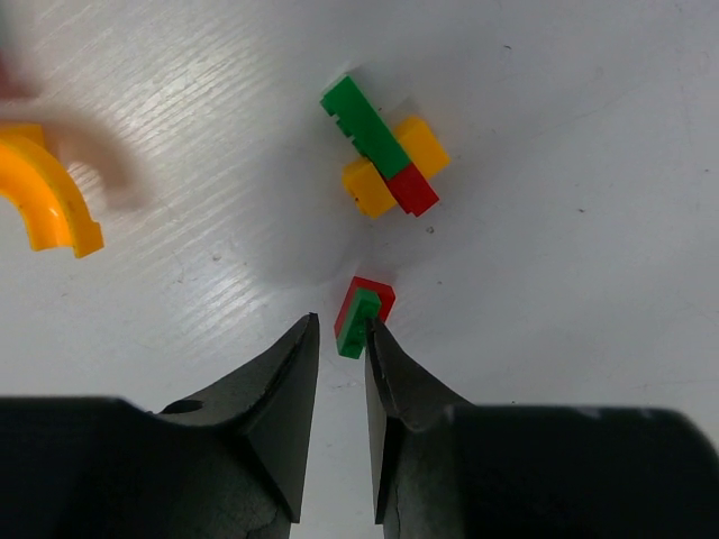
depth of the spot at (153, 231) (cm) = 15
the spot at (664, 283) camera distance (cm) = 19
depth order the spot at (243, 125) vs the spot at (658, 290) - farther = spot at (658, 290)
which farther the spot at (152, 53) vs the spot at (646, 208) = spot at (646, 208)
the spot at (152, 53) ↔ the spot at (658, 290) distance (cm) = 21
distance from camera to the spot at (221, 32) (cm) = 13
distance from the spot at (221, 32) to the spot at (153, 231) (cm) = 7
